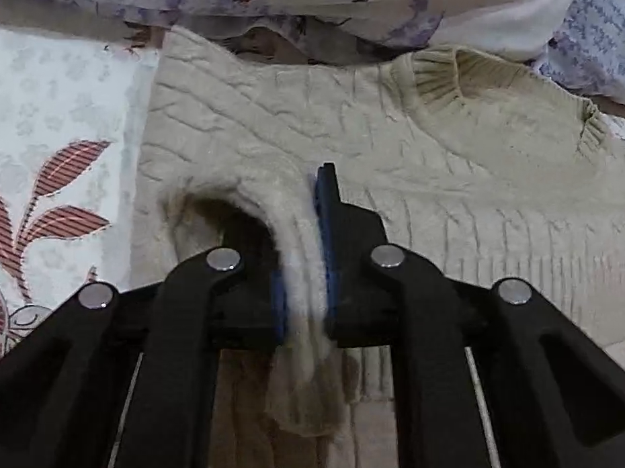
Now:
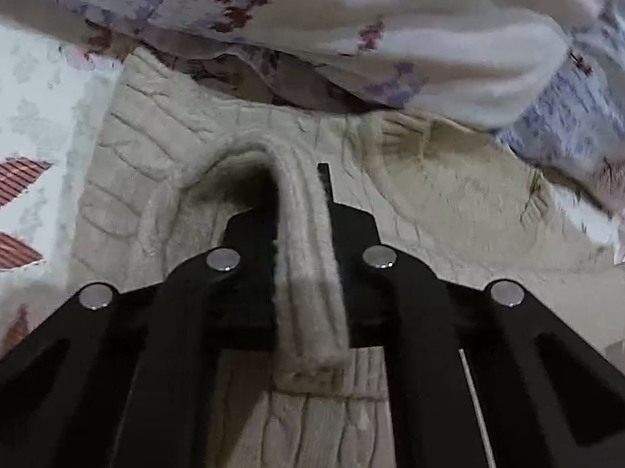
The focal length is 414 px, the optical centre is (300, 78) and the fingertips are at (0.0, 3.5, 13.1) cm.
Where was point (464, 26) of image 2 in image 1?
out of view
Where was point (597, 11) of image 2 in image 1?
out of view
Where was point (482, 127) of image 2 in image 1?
[514, 55]
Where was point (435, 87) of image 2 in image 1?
[453, 19]
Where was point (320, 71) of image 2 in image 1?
[344, 28]
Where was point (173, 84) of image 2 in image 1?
[211, 50]
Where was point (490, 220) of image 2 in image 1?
[545, 151]
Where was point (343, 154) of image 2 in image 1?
[381, 100]
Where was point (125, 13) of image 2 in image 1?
[158, 6]
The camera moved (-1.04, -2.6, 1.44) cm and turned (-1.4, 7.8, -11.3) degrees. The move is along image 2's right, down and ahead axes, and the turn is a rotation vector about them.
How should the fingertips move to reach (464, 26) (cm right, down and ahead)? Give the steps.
In image 1: out of view, so can't triangulate
Depth ≈ 17.3 cm
Right of the camera ≈ 7.3 cm
Down from the camera ≈ -2.3 cm
Offset = (right, down, depth) - fingertips = (7.3, -2.3, 17.3) - (0.0, 3.5, 13.1) = (7.3, -5.8, 4.2) cm
Would the fingertips close on that exact spot? no
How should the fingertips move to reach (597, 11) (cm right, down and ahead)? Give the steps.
In image 1: out of view, so can't triangulate
Depth ≈ 22.5 cm
Right of the camera ≈ 20.0 cm
Down from the camera ≈ -4.5 cm
Offset = (right, down, depth) - fingertips = (20.0, -4.5, 22.5) - (0.0, 3.5, 13.1) = (20.0, -8.0, 9.4) cm
Would the fingertips close on that exact spot? no
